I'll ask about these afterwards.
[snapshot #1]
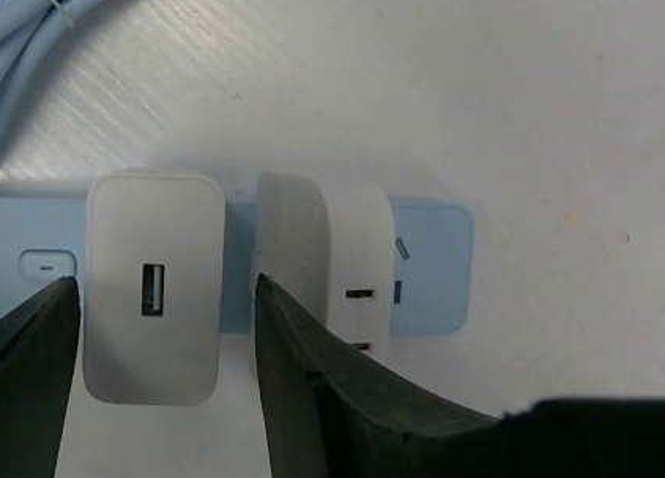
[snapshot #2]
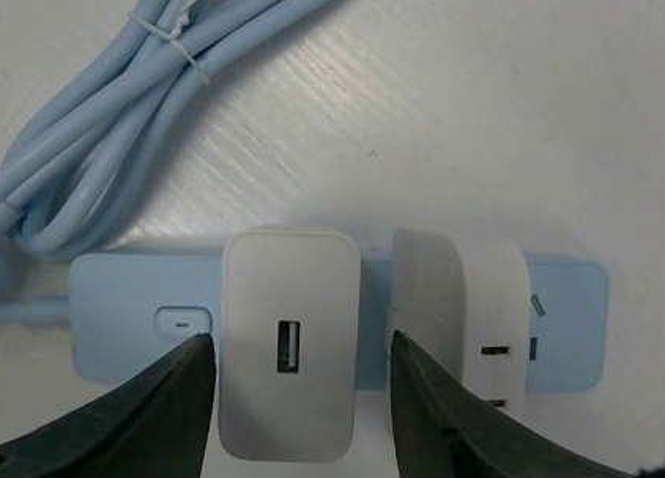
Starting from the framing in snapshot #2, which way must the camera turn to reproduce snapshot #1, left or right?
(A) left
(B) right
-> (B) right
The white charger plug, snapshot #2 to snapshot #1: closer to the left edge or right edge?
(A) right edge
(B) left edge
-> (B) left edge
